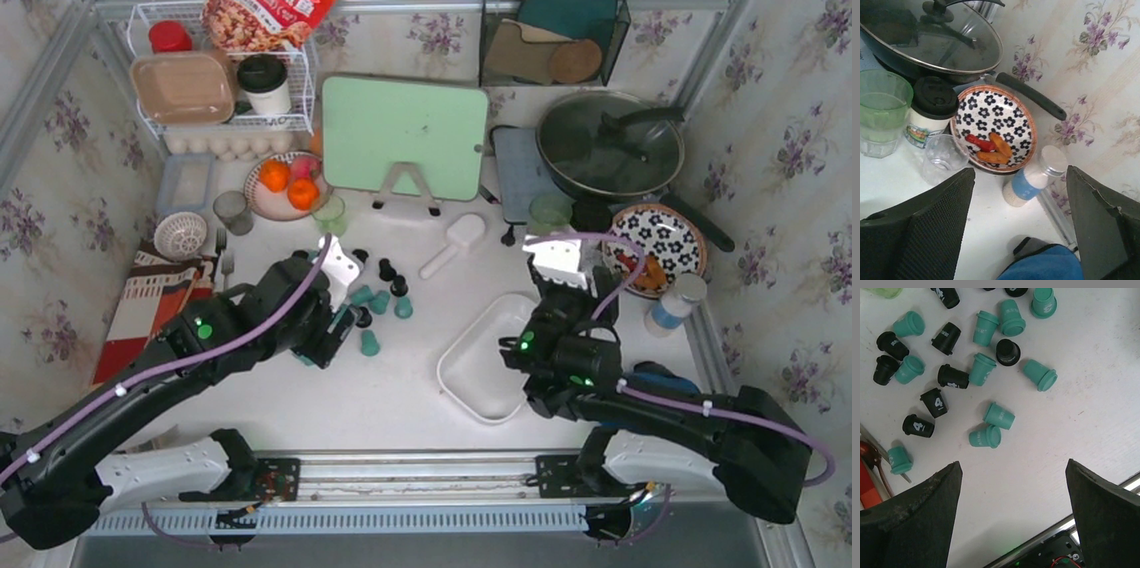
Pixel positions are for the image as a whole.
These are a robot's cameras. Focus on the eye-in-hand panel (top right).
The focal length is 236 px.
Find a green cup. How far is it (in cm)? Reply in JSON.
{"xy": [877, 111], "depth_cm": 30.8}
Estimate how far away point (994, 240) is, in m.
0.42
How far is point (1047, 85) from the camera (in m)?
0.59
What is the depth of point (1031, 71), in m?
0.62
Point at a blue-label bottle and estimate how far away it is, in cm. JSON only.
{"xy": [1030, 176], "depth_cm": 41.7}
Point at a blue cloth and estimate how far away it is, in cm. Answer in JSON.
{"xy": [1042, 269], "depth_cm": 35.6}
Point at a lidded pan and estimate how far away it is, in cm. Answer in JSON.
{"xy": [923, 36], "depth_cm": 51.8}
